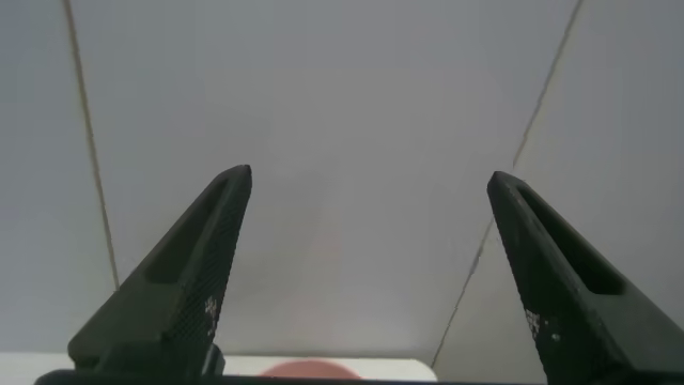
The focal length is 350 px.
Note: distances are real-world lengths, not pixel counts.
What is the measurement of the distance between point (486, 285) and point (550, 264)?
1.259ft

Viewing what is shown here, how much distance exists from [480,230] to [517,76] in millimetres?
167

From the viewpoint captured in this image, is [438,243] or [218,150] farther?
[438,243]

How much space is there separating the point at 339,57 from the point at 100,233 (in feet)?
0.933

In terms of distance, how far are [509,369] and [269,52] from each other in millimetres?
548

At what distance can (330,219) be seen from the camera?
1.187 ft

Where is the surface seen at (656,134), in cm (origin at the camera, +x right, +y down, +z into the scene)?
(32.8, -6.4, 35.4)

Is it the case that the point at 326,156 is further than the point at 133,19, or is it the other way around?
the point at 326,156

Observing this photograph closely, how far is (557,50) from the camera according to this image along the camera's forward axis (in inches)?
12.08

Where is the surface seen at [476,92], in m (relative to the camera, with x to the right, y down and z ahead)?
(0.125, -0.095, 0.317)

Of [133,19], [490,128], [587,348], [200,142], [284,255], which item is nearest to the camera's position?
[587,348]

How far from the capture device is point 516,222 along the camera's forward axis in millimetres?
103

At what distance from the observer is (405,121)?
0.322 metres

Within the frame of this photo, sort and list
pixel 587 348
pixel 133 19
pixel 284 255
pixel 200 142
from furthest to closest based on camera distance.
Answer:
1. pixel 284 255
2. pixel 200 142
3. pixel 133 19
4. pixel 587 348

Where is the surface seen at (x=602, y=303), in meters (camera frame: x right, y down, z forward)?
(0.056, 0.023, 0.074)

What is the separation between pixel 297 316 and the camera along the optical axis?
421 millimetres

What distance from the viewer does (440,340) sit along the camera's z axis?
475 mm

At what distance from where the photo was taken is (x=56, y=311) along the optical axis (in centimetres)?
37.5

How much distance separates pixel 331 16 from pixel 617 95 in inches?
11.18

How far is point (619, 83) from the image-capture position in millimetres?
326

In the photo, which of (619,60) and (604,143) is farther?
(604,143)

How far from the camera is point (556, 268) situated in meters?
0.083

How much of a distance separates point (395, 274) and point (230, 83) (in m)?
0.271
